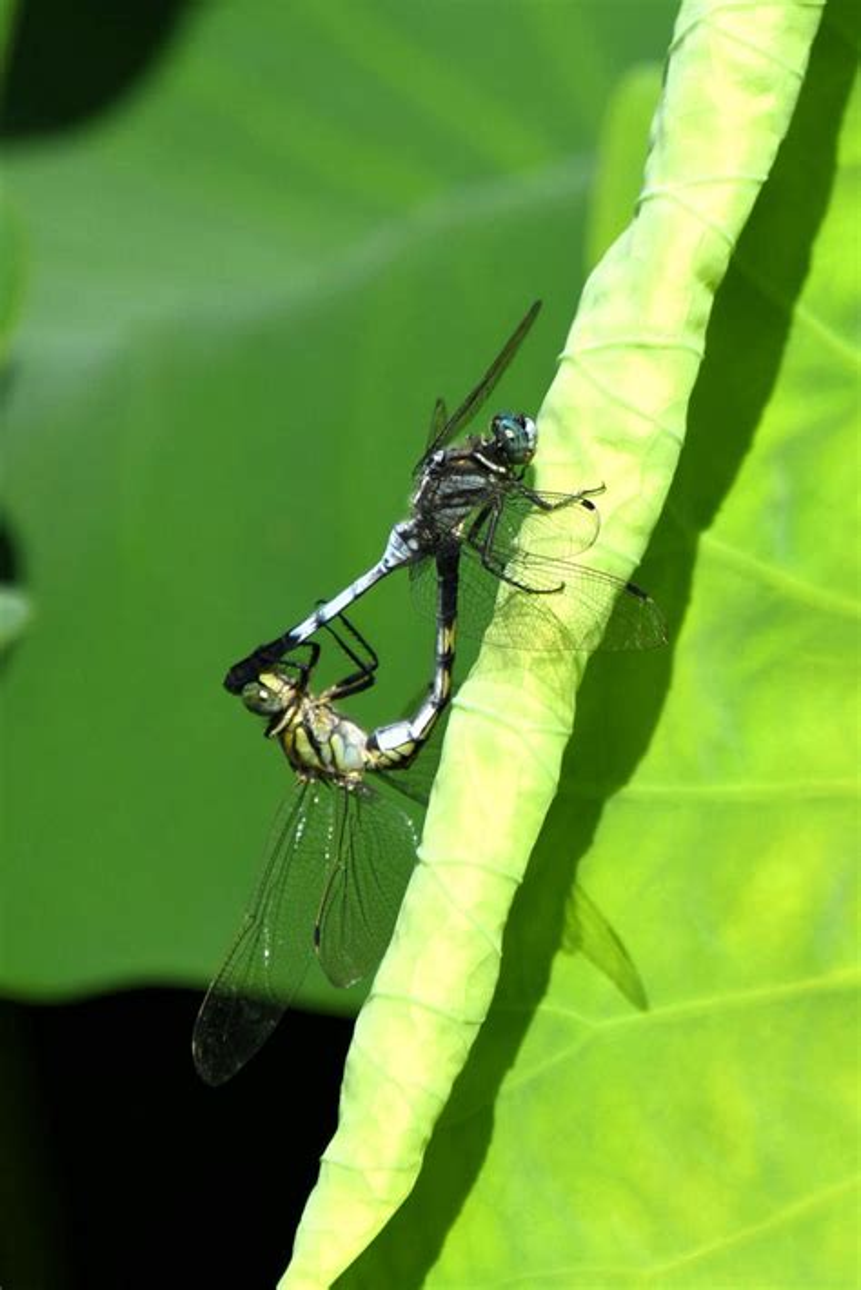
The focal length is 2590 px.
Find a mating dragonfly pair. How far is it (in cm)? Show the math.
Position in the image: (335, 760)
Edge pixels: (204, 1076), (536, 302)
Size in pixels = √((536 − 204)² + (1076 − 302)²) = 842 px
Actual size ≈ 10.5 cm
Depth = focal length × actual size ÷ size in pixels = 2590 × 10.5 ÷ 842 = 32.3 cm
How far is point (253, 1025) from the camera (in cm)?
32.0
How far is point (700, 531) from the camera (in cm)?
26.3
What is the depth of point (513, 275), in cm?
40.8
